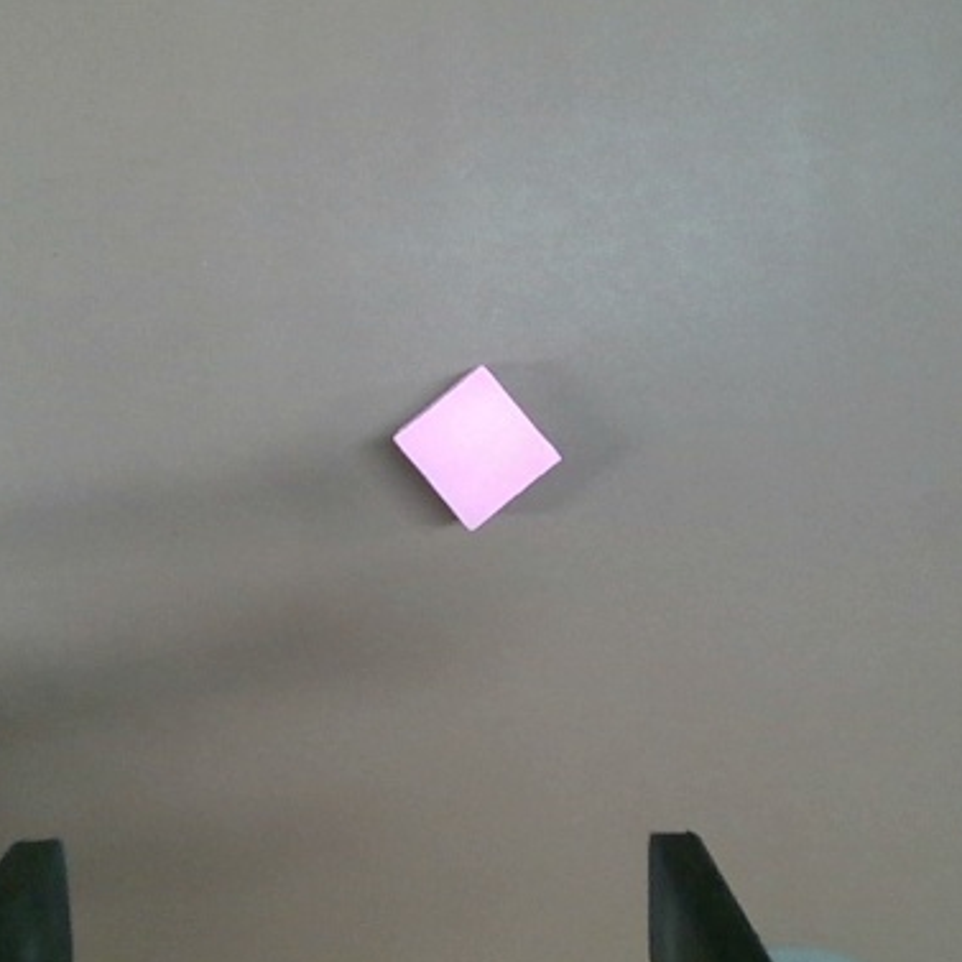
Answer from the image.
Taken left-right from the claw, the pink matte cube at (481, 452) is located 4 cm right.
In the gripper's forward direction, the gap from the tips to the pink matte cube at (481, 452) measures 34 cm.
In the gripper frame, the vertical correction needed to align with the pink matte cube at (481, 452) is 4 cm up.
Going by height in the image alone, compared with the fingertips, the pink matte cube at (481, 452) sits higher.
